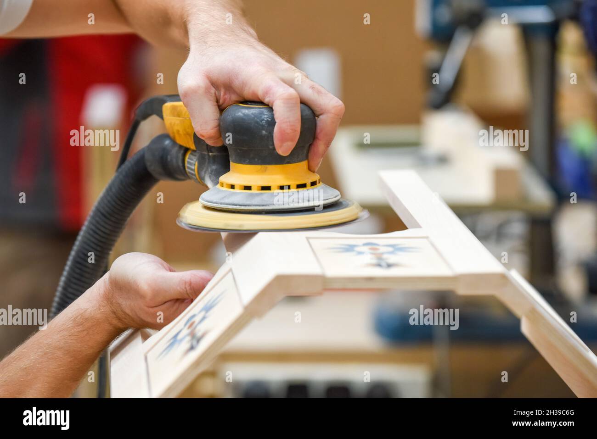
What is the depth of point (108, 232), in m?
0.90
